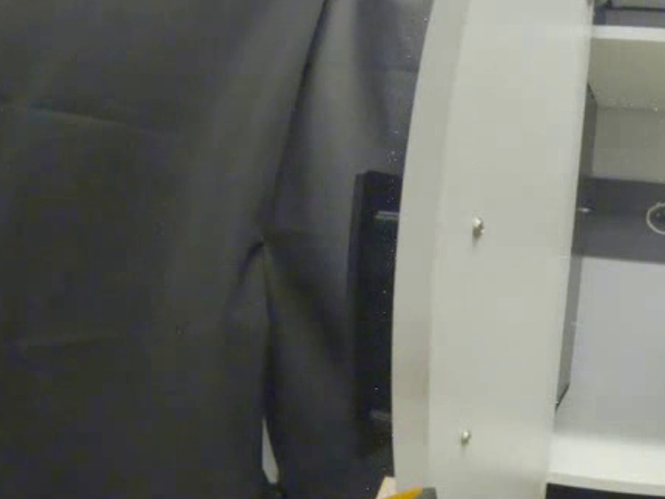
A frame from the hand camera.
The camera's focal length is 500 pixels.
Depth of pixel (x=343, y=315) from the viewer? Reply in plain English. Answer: Looking through the camera, pixel (x=343, y=315) is about 95.5 cm away.
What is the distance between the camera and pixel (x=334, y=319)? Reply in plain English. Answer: Judging by eye, pixel (x=334, y=319) is 96.1 cm from the camera.
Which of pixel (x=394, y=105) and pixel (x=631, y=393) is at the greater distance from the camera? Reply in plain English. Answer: Of pixel (x=394, y=105) and pixel (x=631, y=393), the one farther from the camera is pixel (x=394, y=105).
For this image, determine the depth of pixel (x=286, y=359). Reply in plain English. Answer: Along the camera's viewing axis, pixel (x=286, y=359) is 99.4 cm out.
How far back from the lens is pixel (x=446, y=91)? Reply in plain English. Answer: Pixel (x=446, y=91) has a depth from the camera of 15.8 cm.
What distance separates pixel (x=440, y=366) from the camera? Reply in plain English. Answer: The camera is separated from pixel (x=440, y=366) by 17.3 cm.
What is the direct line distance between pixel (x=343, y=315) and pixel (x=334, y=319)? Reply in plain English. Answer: The distance of pixel (x=343, y=315) from pixel (x=334, y=319) is about 2.1 cm.
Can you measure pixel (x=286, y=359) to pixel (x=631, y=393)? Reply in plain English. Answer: In the real scene, pixel (x=286, y=359) and pixel (x=631, y=393) are separated by 66.2 cm, point to point.
